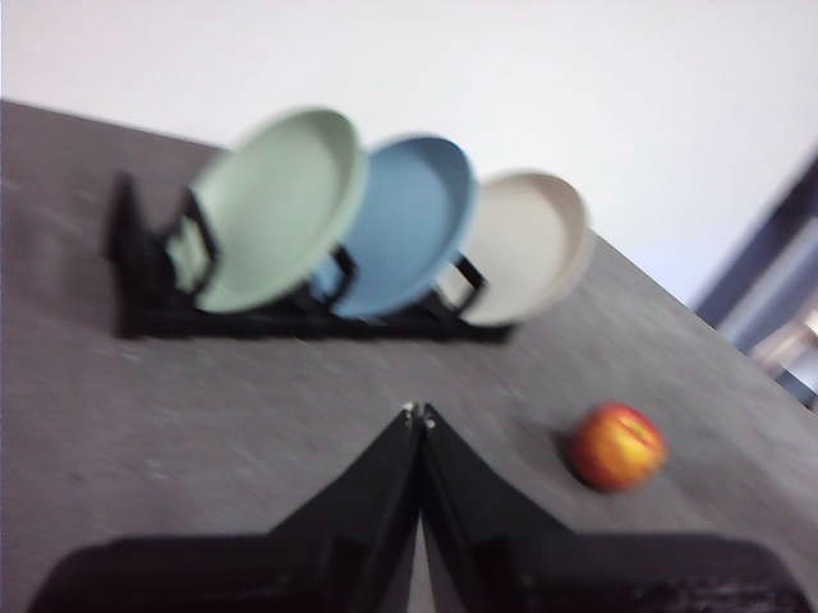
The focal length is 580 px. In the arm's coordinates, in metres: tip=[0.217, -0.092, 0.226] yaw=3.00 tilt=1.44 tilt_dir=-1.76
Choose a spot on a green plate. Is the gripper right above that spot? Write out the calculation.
Green plate: at (275, 206)
Going straight down, the gripper lands: below the image
Gap right in the image ≈ -0.086 m
Gap up in the image ≈ 0.383 m
Image right, in the arm's axes = (cos(yaw), sin(yaw)) = (cos(3.00), sin(3.00)) = (-0.990, 0.141)
Image up, in the arm's axes = (-sin(yaw), cos(yaw)) = (-0.141, -0.990)
Move = gap right × image right + gap up × image up = -0.086 × (-0.990, 0.141) + 0.383 × (-0.141, -0.990) = (0.031, -0.391) m
Goal = tip + move = (0.217, -0.092) + (0.031, -0.391) = (0.248, -0.483) m
Distance to move = √(0.031² + (-0.391)²) = 0.392 m
Lined up (within 0.02 m)? 0.392 ≥ 0.02, so no
